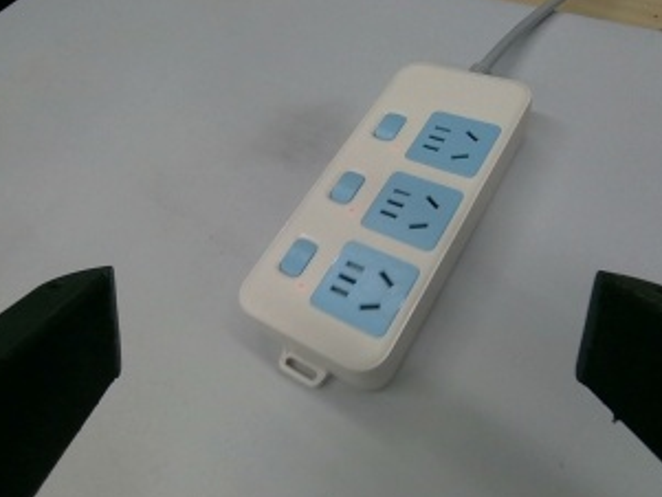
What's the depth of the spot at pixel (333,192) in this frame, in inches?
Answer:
Around 8.7 inches.
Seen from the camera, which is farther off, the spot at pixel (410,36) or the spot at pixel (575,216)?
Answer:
The spot at pixel (410,36).
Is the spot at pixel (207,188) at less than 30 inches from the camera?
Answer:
Yes.
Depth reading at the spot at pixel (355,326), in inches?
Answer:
Around 7.3 inches.
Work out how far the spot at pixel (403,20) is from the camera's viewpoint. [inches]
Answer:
Around 12.9 inches.
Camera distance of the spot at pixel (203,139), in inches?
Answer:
Around 11.8 inches.
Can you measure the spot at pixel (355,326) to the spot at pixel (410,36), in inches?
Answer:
Around 8.6 inches.
